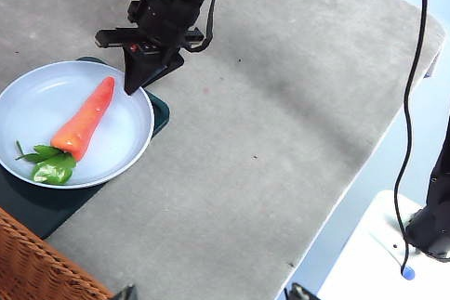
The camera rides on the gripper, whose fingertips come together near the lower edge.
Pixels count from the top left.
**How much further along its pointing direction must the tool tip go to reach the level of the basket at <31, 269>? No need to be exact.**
around 26 centimetres

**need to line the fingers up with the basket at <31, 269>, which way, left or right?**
left

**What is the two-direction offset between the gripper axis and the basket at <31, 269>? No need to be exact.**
left by 18 centimetres, then down by 13 centimetres

